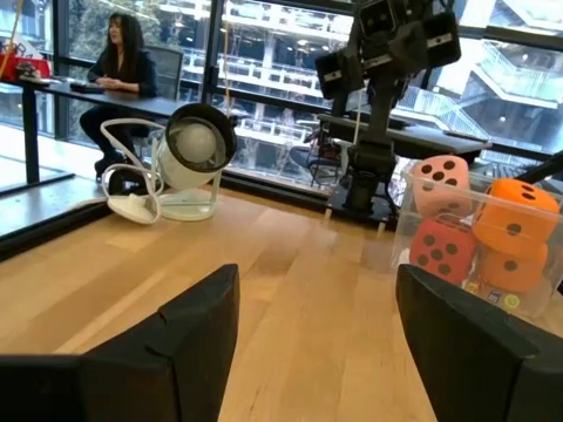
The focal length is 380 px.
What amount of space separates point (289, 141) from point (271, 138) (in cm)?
14.1

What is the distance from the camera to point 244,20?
2.74 metres

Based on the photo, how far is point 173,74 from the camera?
298.6 centimetres

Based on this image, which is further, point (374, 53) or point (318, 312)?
point (374, 53)

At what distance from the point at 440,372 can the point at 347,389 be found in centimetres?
23.7

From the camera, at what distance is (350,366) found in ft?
1.04

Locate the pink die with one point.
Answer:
[440,185]

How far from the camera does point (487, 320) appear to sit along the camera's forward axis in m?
0.07

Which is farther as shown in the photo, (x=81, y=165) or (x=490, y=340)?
(x=81, y=165)

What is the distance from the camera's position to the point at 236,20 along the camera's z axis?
2.75 metres

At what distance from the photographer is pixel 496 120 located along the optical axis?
8.307 feet

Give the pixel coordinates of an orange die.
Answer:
(521,217)

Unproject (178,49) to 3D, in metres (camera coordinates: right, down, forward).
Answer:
(-0.800, -1.254, 2.952)

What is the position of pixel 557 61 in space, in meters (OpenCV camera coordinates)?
(1.738, -0.941, 2.381)

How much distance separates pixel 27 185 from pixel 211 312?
3.17 meters

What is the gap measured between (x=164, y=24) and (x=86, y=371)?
11.049ft

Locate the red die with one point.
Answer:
(441, 249)

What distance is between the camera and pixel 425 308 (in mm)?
89

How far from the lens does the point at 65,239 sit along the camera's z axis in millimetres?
458

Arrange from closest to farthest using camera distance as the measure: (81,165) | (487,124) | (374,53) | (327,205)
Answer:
(374,53) < (327,205) < (487,124) < (81,165)
